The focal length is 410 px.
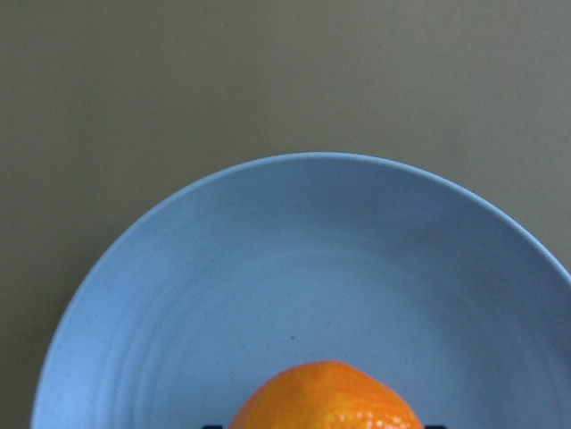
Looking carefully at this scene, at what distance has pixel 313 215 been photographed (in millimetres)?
186

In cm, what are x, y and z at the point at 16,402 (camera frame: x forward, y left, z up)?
(20.2, 13.3, -9.4)

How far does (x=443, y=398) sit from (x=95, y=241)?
18.0 centimetres

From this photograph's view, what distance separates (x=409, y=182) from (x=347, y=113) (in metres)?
0.053

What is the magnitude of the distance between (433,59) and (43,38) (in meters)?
0.211

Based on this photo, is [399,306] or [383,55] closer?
[399,306]

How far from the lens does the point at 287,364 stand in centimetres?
18.5

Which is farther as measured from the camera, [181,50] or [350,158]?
[181,50]

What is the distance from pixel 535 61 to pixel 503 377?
148mm

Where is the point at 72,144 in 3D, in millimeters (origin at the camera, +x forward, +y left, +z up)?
(218, 113, 36)

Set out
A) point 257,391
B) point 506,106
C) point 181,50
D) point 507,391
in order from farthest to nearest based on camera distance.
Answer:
point 181,50 > point 506,106 > point 507,391 > point 257,391

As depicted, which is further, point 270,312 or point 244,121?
point 244,121

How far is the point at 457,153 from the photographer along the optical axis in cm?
19.6

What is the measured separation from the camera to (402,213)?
0.588 ft

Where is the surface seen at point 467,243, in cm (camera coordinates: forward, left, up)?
(17.5, -7.8, -1.3)

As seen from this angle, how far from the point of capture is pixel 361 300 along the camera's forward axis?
18.7cm

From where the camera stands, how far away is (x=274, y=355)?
18.6 cm

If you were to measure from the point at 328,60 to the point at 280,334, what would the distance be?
0.137 meters

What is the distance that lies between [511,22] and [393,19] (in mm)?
57

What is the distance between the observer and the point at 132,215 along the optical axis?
0.209 metres

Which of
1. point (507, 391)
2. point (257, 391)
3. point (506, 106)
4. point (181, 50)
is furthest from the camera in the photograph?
point (181, 50)

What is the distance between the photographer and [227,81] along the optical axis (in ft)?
0.704

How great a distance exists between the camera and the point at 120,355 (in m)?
0.177
